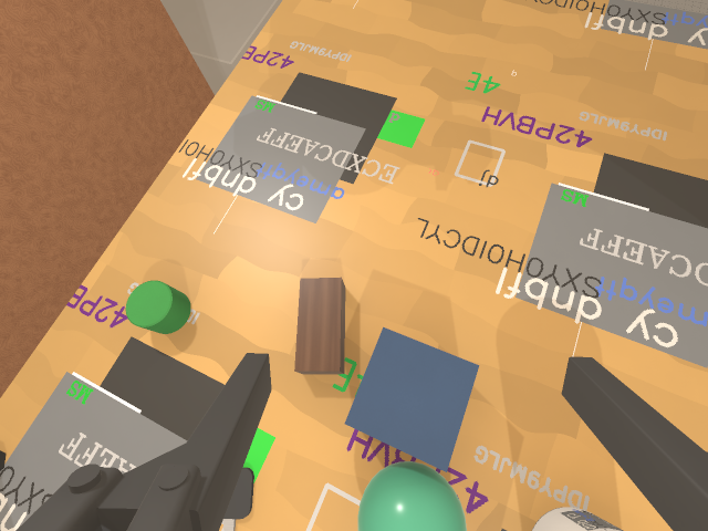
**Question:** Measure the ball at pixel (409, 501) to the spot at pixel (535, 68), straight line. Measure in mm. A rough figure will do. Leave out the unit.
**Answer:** 360

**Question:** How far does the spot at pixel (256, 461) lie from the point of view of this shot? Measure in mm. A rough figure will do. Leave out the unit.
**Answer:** 239

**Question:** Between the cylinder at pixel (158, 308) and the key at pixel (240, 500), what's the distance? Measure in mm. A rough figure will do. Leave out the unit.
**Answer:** 136

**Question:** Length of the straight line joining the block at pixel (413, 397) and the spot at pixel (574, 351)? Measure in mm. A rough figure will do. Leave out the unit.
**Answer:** 128

